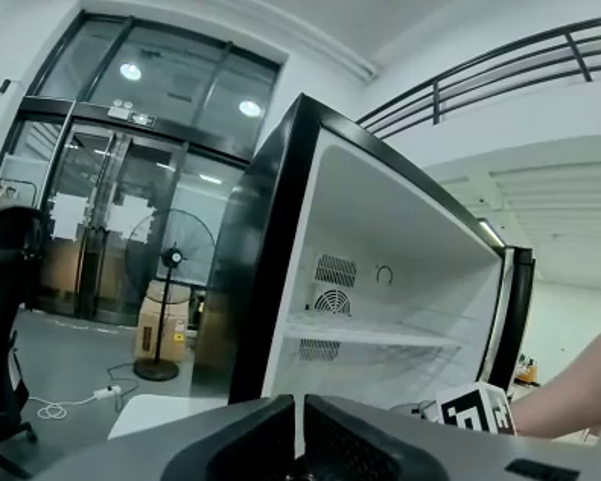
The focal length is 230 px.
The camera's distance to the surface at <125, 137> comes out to 8.5 feet.
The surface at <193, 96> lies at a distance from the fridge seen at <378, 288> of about 12.7 feet.
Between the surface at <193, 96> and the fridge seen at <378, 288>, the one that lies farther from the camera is the surface at <193, 96>.
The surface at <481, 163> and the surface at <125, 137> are 13.3 feet apart.
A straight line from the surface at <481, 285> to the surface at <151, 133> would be 12.1 feet long.
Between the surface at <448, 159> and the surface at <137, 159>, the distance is 11.8 feet.
